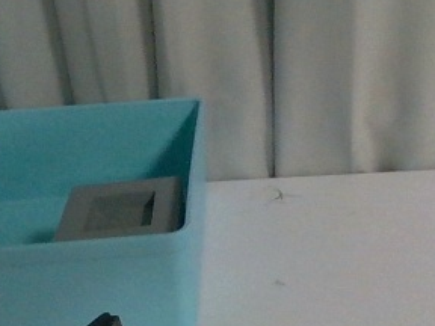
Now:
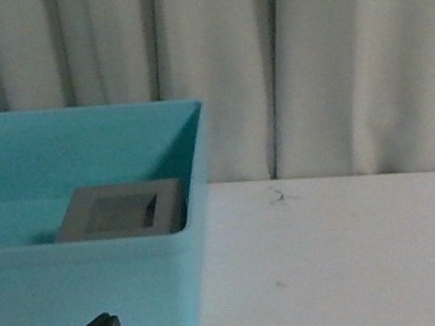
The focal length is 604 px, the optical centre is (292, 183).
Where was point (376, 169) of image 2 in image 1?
[375, 168]
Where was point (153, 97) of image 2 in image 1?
[151, 95]
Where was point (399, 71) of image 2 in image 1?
[398, 69]
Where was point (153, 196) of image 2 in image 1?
[151, 195]
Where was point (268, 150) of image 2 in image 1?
[266, 148]
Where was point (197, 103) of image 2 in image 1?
[195, 101]
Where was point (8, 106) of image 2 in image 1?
[6, 104]
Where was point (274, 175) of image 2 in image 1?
[272, 173]
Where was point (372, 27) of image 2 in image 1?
[371, 25]
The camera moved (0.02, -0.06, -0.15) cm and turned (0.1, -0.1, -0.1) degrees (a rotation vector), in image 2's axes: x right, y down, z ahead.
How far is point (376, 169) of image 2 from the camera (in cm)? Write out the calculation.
Match in image 1: (375, 168)
Lens distortion: small
Corrected for the turn = (375, 168) rotated by (-0.1, 0.1, 0.1) degrees = (376, 169)
Parallax in x = 376 - 376 = 0 px, too small to triangulate
Estimated depth ≈ 68.5 cm
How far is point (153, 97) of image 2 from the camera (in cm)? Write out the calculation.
Match in image 1: (151, 95)
Lens distortion: small
Corrected for the turn = (151, 95) rotated by (-0.1, 0.1, 0.1) degrees = (152, 96)
Parallax in x = 152 - 153 = -1 px, too small to triangulate
Estimated depth ≈ 61.7 cm
